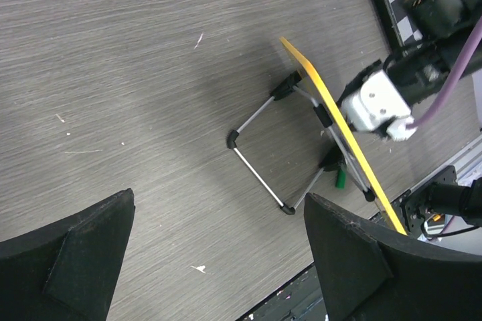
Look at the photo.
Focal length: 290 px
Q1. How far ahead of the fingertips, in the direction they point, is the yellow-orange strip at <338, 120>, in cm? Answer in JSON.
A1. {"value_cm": 13.1}

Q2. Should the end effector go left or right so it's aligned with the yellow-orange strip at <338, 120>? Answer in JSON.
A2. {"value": "right"}

